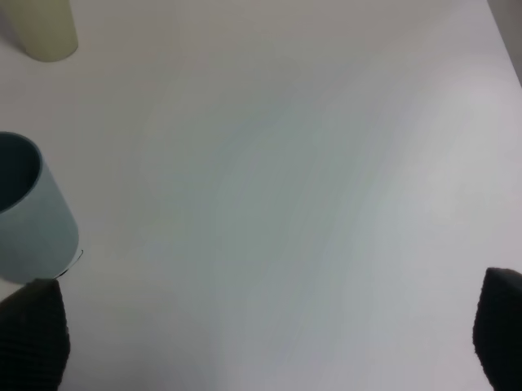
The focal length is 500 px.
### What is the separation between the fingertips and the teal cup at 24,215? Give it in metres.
0.173 metres

